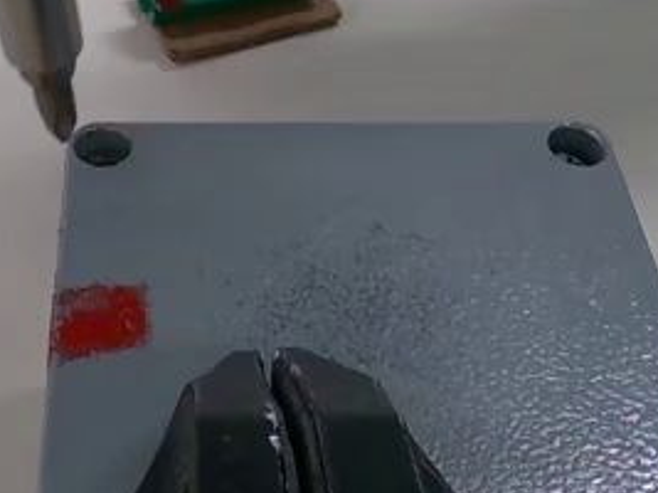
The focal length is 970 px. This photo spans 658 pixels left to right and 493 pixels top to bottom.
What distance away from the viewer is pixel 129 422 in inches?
3.85

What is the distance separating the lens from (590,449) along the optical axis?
0.107 meters

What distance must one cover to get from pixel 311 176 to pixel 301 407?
0.041 m

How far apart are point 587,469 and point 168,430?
1.76 inches

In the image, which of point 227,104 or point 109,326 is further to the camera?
point 227,104

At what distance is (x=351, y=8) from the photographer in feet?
0.783

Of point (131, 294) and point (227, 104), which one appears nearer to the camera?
point (131, 294)

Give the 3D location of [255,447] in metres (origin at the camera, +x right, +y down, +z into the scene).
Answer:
(-0.006, 0.017, 0.082)

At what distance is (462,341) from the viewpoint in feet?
0.375

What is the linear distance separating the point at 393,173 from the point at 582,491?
0.048 m

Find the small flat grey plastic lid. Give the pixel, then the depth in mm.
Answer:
[422, 395], 108 mm

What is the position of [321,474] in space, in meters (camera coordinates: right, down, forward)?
(-0.001, 0.020, 0.082)

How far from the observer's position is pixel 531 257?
124mm

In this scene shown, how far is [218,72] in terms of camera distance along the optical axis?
219 millimetres

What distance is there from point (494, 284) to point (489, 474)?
0.026m

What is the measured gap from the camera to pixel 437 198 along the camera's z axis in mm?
128

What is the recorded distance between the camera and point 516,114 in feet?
0.722
